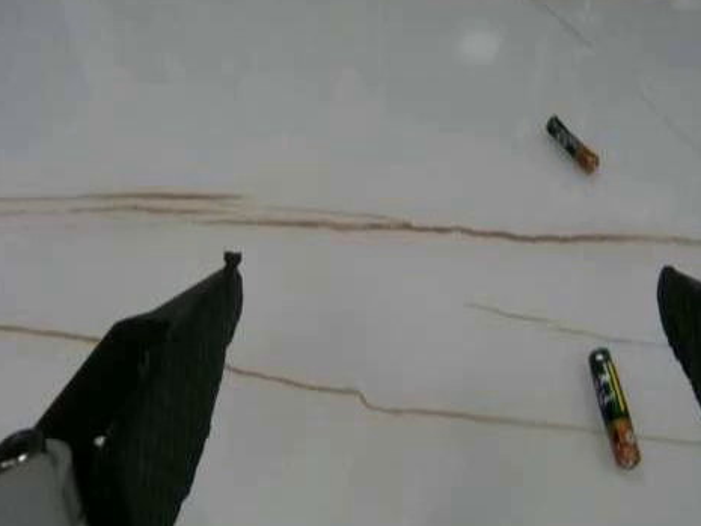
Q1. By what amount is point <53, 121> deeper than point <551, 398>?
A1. 0.173 meters

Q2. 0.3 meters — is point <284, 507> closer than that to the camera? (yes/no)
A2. Yes

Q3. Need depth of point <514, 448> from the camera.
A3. 0.213 meters

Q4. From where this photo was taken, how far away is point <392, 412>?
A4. 0.231 meters

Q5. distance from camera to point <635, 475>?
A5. 0.200 meters

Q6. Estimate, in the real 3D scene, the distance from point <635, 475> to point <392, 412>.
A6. 0.109 meters

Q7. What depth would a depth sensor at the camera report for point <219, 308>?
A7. 0.105 meters

